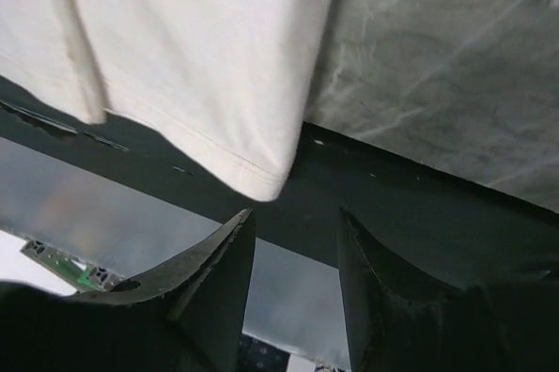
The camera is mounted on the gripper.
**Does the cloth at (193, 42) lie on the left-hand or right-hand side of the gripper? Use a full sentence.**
To line up with the cloth, the gripper must shift left.

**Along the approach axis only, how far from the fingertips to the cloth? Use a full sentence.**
Measured along the approach axis, the fingertips are short of the cloth by 1.5 in.

